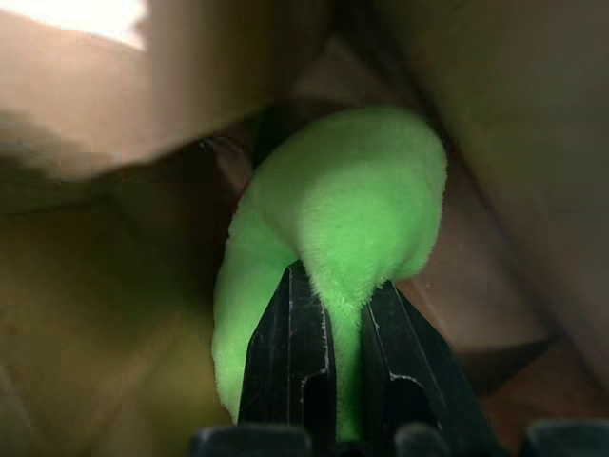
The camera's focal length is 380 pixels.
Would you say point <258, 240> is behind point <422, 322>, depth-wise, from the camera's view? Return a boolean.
True
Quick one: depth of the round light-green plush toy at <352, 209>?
0.075 m
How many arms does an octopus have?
Eight arms
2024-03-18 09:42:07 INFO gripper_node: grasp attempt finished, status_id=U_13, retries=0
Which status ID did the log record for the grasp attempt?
U_13
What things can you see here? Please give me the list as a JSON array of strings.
["fuzzy green plush object", "black gripper fingers", "brown cardboard-like surfaces"]
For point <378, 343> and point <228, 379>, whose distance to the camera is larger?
Point <228, 379>
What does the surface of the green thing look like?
It looks soft and fuzzy, with short plush fibres.
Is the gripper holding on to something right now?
Yes, it is.
